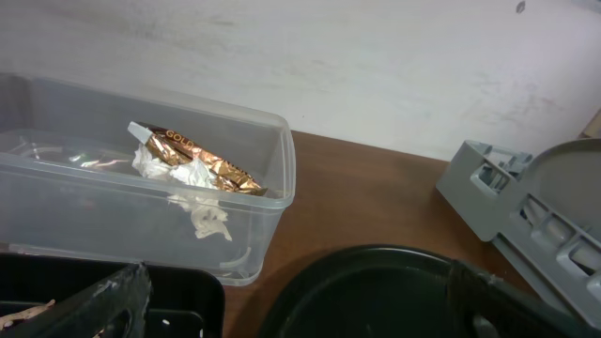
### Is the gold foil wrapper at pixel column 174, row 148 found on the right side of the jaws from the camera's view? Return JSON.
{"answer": false}

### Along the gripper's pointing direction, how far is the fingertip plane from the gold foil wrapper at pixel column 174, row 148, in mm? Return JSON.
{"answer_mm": 255}

